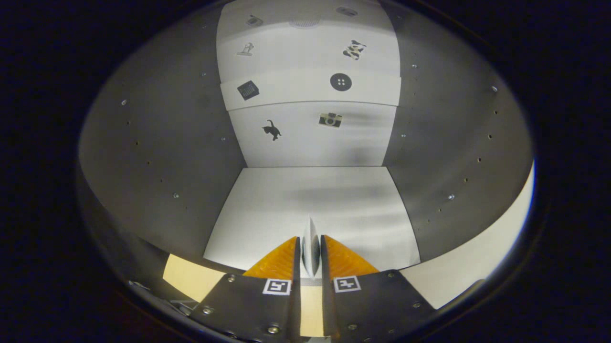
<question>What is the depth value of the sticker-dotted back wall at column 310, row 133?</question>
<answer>about 313 mm</answer>
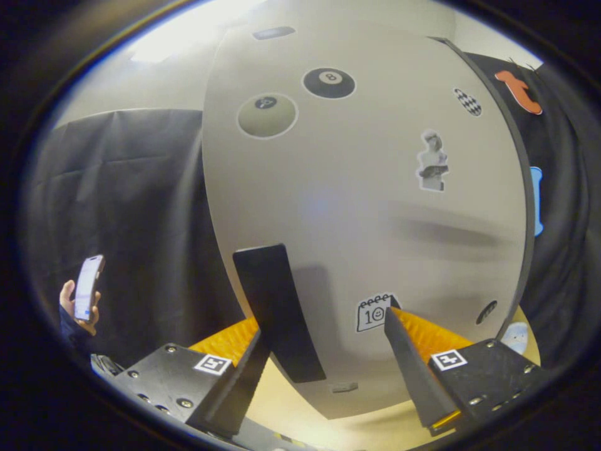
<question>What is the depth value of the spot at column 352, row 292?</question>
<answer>about 130 mm</answer>
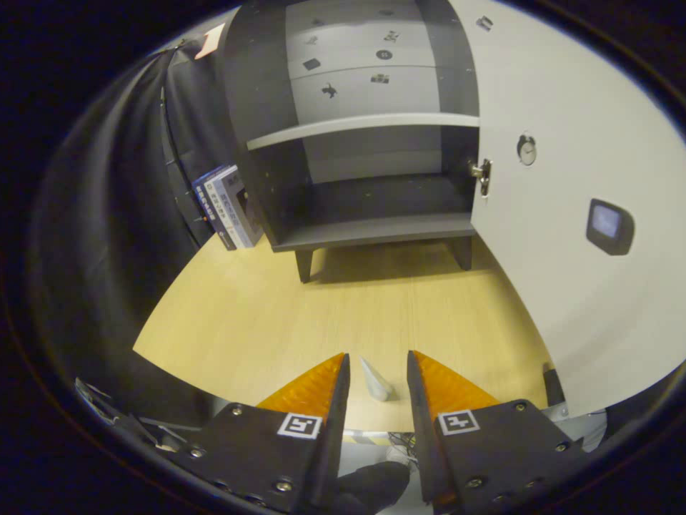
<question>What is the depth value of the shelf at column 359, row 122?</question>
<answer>about 255 mm</answer>
